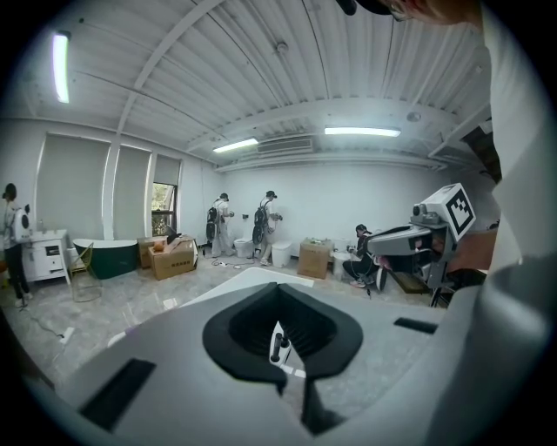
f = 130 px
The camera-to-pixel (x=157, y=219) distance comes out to 9.0 ft.
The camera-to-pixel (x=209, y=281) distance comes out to 6.7 ft.
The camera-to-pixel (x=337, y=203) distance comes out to 10.2 ft.
